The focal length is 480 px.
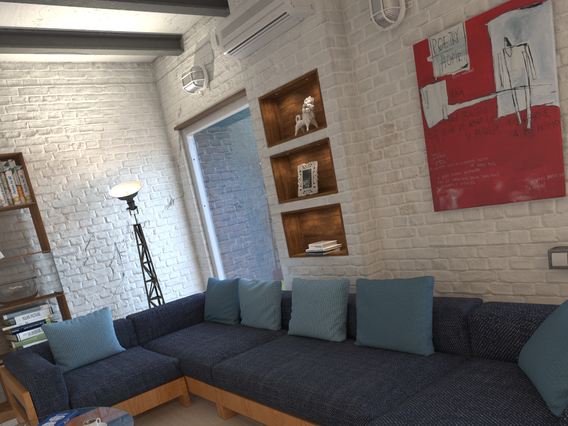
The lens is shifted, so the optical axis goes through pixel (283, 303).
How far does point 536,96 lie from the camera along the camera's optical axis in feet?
7.64

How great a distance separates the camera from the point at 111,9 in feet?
11.3

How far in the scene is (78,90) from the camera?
15.6 feet

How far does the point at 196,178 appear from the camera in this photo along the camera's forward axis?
5.20m

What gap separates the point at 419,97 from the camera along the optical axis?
2806 mm

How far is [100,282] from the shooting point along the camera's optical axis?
16.3 feet

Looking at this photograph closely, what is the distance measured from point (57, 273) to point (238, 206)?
1794 mm

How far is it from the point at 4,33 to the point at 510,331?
13.7 feet

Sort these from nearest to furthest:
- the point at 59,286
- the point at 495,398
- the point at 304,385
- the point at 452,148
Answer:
the point at 495,398, the point at 304,385, the point at 452,148, the point at 59,286

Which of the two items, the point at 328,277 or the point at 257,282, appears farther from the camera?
the point at 257,282

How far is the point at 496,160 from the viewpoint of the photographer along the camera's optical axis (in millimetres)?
2563

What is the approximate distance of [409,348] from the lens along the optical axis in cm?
260

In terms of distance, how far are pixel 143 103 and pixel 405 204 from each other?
133 inches

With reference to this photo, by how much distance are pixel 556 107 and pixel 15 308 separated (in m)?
4.49

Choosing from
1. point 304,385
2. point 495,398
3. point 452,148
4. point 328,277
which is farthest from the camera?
point 328,277

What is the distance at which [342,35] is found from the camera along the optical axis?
10.2ft

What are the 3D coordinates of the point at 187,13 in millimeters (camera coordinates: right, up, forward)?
(-752, 2261, 3776)

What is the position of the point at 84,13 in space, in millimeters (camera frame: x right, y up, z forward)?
(-1544, 2242, 3744)

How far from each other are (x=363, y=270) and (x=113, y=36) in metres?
3.06

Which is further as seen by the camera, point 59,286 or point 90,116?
point 90,116

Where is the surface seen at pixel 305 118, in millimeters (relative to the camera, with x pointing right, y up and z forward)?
(156, 1307, 3432)

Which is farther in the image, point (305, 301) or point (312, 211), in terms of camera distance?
point (312, 211)

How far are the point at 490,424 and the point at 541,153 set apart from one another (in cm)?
142
